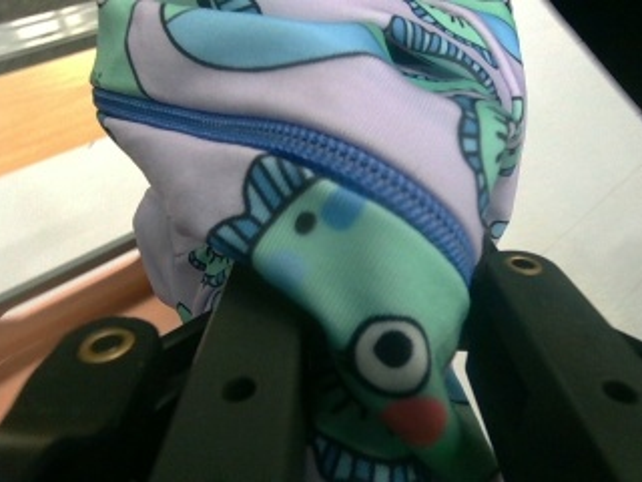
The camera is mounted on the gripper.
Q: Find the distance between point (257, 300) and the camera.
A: 73 mm
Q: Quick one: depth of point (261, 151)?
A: 71 mm
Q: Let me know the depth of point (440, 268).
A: 70 mm
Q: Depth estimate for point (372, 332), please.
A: 66 mm
